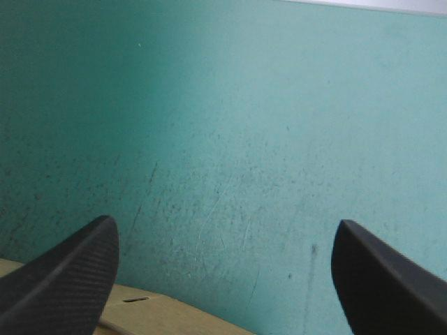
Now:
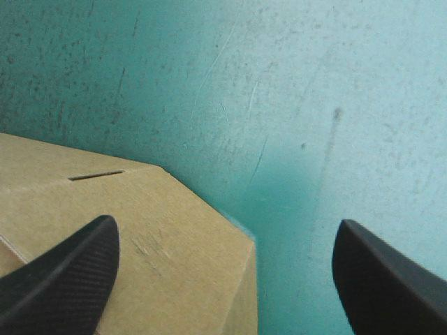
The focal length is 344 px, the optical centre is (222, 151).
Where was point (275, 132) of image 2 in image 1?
[266, 263]
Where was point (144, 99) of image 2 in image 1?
[155, 233]
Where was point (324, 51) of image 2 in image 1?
[299, 200]
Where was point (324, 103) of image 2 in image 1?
[303, 240]
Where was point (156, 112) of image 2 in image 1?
[164, 245]
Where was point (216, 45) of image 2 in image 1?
[217, 192]
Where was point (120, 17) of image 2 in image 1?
[140, 167]
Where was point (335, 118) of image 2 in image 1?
[313, 253]
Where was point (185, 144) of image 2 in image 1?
[189, 274]
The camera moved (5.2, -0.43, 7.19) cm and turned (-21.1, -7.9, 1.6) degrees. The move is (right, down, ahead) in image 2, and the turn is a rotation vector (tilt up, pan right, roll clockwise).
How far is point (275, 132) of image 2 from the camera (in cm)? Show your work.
Same point in image 1: (266, 263)
Lens distortion: small
Without the rotation = (266, 263) rotated by (21.1, 7.9, -1.6) degrees = (314, 132)
Shift in x = 314 - 275 = 39 px
Pixels from centre = 314 - 222 = 92 px
Depth = (focal length × move right - pixels from centre × move ahead) / shift = (344 × 5.2 - 92 × 7.19) / 39 = (1788.8 - 661.48) / 39 = 1127.32 / 39 = 28.9 cm
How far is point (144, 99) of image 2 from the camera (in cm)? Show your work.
Same point in image 1: (155, 233)
Lens distortion: small
Without the rotation = (155, 233) rotated by (21.1, 7.9, -1.6) degrees = (205, 105)
Shift in x = 205 - 144 = 61 px
Pixels from centre = 205 - 222 = -17 px
Depth = (focal length × move right - pixels from centre × move ahead) / shift = (344 × 5.2 - (-17) × 7.19) / 61 = (1788.8 - (-122.23)) / 61 = 1911.03 / 61 = 31.3 cm
